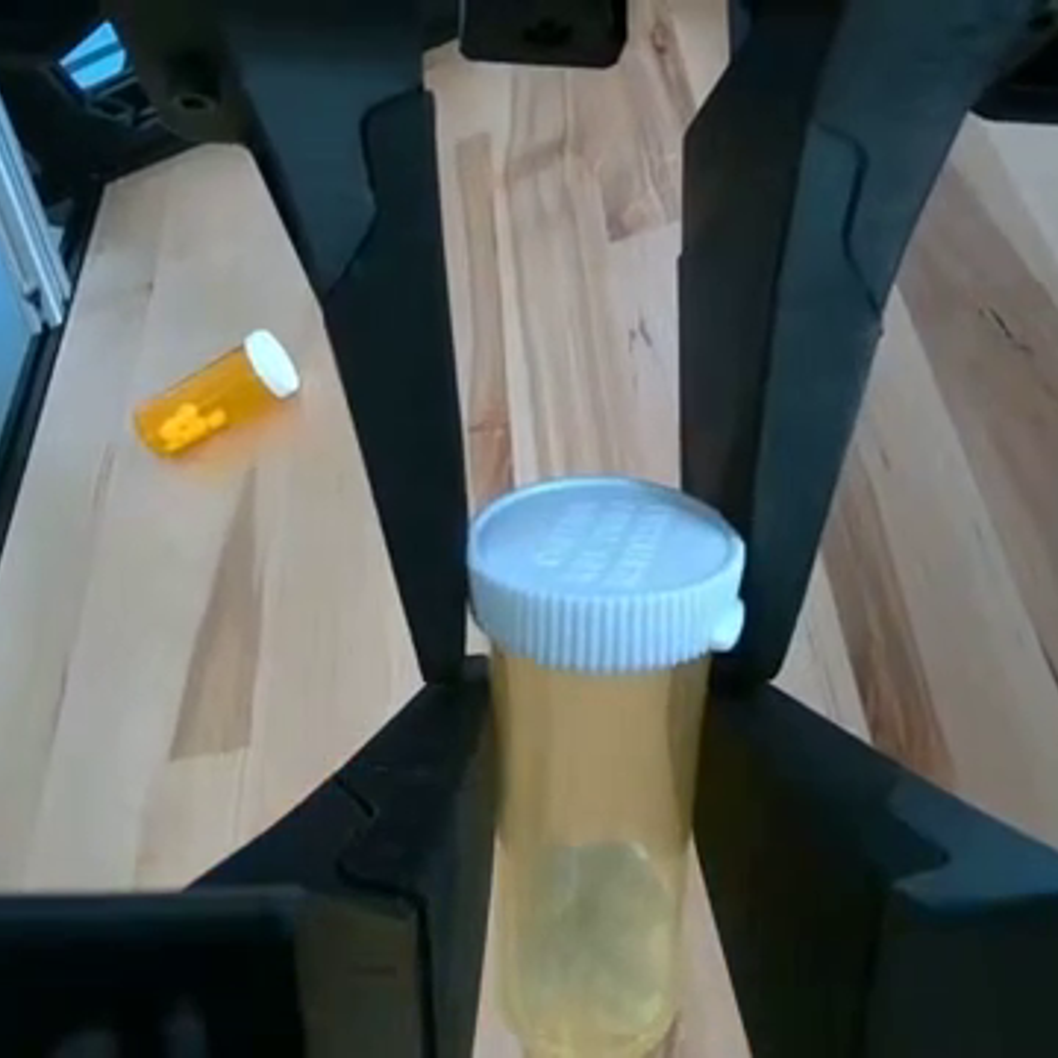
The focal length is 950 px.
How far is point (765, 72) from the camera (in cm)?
9.1
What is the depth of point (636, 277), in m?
0.340
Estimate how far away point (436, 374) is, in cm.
9.6
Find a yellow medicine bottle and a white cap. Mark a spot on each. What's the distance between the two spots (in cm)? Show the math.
Yellow medicine bottle: at (242, 383), depth ≈ 36.7 cm
White cap: at (601, 553), depth ≈ 9.4 cm
Difference across the image ≈ 12.6 cm
Depth difference = 36.7 - 9.4 = 27.3 cm
Straight-line distance = sqrt(difference across the image^2 + depth difference^2) = sqrt(12.6^2 + 27.3^2) = 30.1 cm
